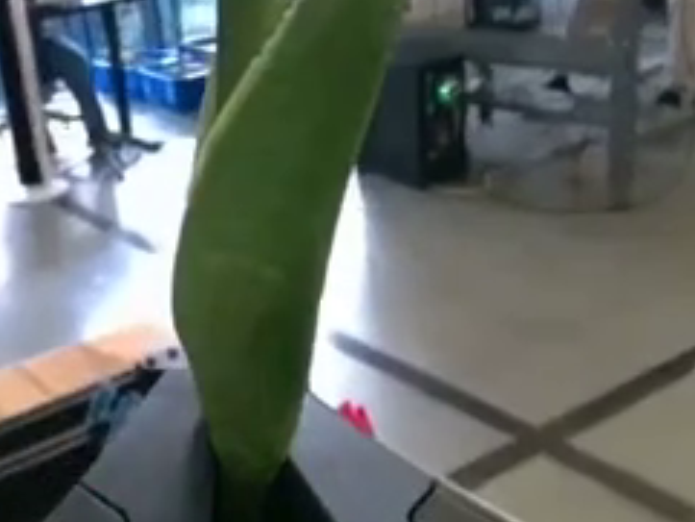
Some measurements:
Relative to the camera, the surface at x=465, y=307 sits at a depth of two hundred seventy-one centimetres.
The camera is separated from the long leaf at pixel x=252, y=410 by eight centimetres.
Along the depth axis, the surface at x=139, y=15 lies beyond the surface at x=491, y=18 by eighty-six centimetres.
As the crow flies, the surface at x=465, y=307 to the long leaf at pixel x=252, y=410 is two hundred sixty-five centimetres.
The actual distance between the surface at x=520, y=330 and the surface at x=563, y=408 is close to thirty-eight centimetres.
